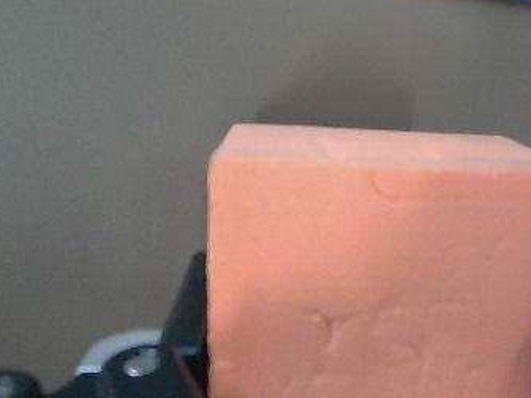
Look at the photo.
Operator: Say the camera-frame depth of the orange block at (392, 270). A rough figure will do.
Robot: Approximately 12 cm.
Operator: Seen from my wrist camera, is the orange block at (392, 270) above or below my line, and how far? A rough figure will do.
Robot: 2 cm up.
